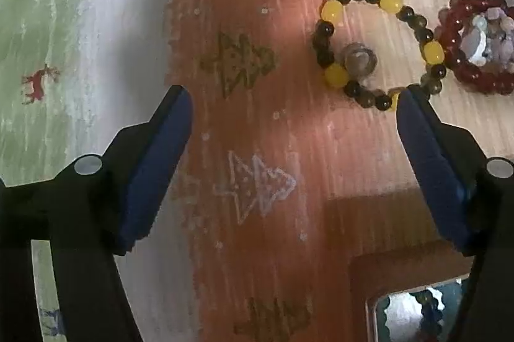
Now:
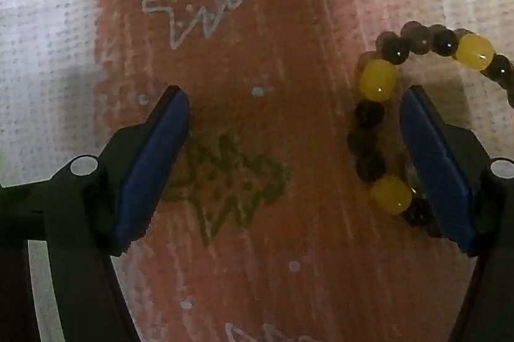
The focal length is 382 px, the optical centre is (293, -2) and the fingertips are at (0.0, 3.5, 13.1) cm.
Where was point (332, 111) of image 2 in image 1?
[305, 26]
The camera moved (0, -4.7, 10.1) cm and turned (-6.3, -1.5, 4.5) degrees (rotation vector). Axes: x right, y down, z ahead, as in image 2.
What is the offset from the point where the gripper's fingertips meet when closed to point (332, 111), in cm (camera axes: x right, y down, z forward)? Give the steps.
Same point in image 1: (305, 26)
Lens distortion: small
With the camera's turn undone = (305, 26) rotated by (6.3, 1.5, -4.5) degrees = (315, -17)
Parallax in y = -17 - 111 = -128 px
Pixels from centre = -17 - (-2) = -15 px
Depth = (focal length * move down - pixels from centre * move ahead) / parallax = (382 * (-4.7) - (-15) * 10.1) / (-128) = (-1795.4 - (-151.5)) / (-128) = -1643.9 / (-128) = 12.8 cm
Right of the camera ≈ 1.4 cm
Down from the camera ≈ 4.0 cm
From the fingertips = (right, down, depth) - fingertips = (1.4, 4.0, 12.8) - (0.0, 3.5, 13.1) = (1.4, 0.5, -0.3) cm
Would closing now pinch that exact spot? yes
